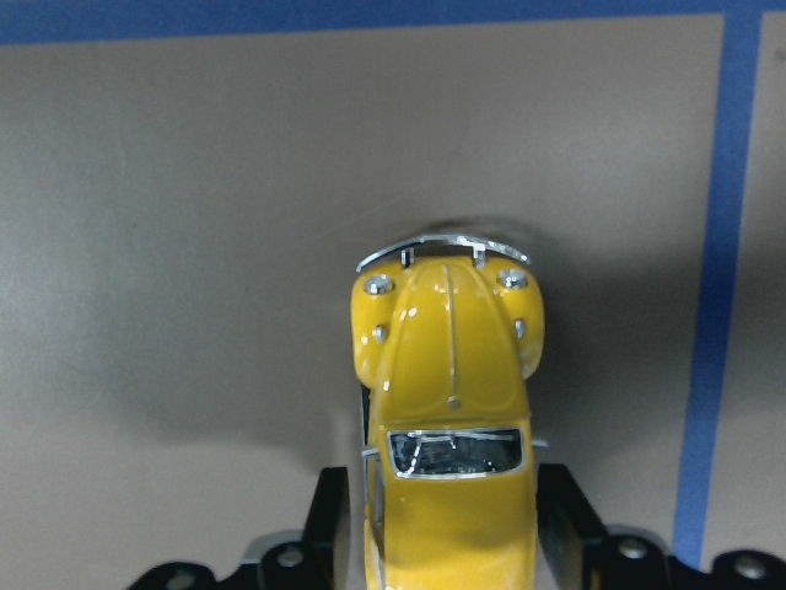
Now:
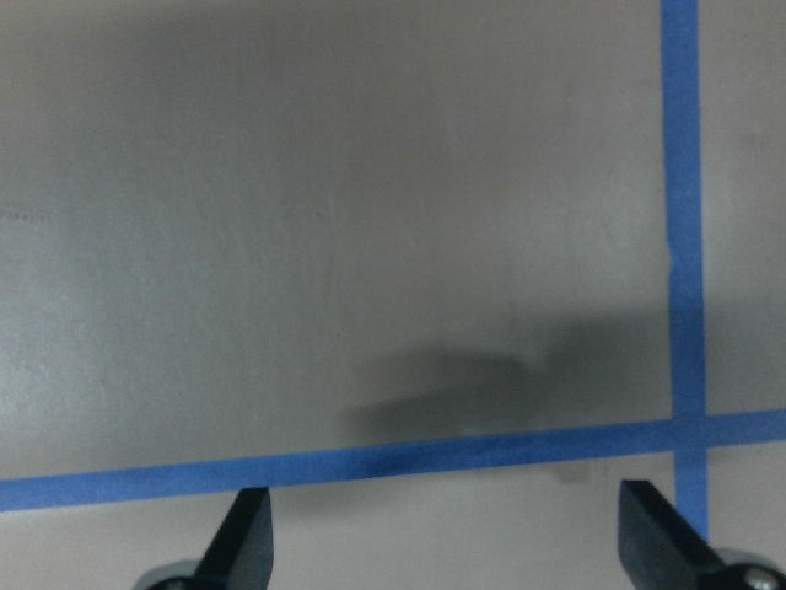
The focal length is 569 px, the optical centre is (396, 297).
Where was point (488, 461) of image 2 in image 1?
out of view
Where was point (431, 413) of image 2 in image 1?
out of view
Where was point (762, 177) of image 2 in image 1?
[754, 545]
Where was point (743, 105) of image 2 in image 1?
[747, 492]
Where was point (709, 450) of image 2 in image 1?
out of view
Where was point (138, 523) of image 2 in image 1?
out of view
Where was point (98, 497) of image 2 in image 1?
out of view
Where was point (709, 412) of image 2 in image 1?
out of view
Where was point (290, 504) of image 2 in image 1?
out of view
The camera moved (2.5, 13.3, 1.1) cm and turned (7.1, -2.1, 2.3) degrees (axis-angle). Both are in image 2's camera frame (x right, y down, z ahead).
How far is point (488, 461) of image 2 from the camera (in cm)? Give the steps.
In image 1: out of view, so can't triangulate
Depth by eye ≈ 17.2 cm
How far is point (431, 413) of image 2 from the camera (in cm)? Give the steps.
In image 1: out of view, so can't triangulate
Depth by eye ≈ 16.9 cm
